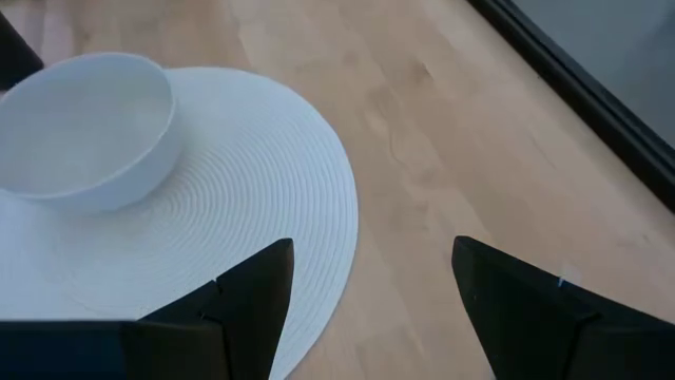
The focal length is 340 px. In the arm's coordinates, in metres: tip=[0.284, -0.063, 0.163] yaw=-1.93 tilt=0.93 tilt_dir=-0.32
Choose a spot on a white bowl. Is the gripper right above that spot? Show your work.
White bowl: pixel (90, 130)
Spot straight below the gripper: (364, 337)
Offset right in the picture ≈ -0.262 m
Offset up in the picture ≈ 0.185 m
Picture right, in the arm's axes = (cos(yaw), sin(yaw)) = (cos(-1.93), sin(-1.93)) = (-0.352, -0.936)
Picture up, in the arm's axes = (-sin(yaw), cos(yaw)) = (0.936, -0.352)
Move = offset right · picture right + offset up · picture up = -0.262 · (-0.352, -0.936) + 0.185 · (0.936, -0.352) = (0.265, 0.180) m
New position = tip + move = (0.284, -0.063) + (0.265, 0.180) = (0.549, 0.117) m
Length of the move = √(0.265² + 0.180²) = 0.320 m
Lined up (within 0.02 m)? 0.320 ≥ 0.02, so no
